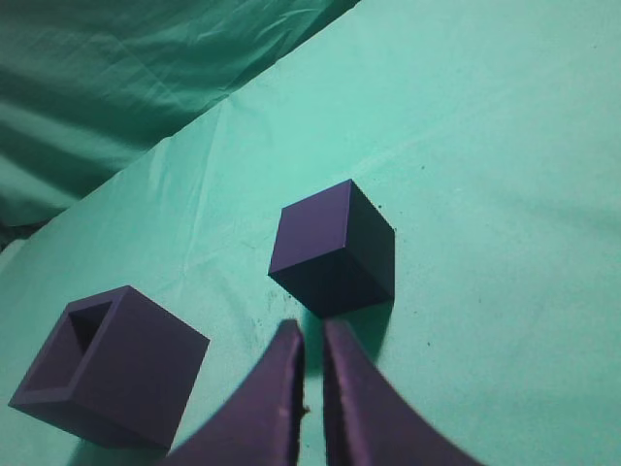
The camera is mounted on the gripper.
### Give the pixel coordinates of any box.
(112, 364)

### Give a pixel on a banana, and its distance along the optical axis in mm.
There isn't a banana in this view.

### Which one is closer to the lens, pixel (75, 335) or pixel (285, 243), in this image?
pixel (285, 243)

### Point to any cube block, then give the depth in mm.
(332, 249), 254 millimeters

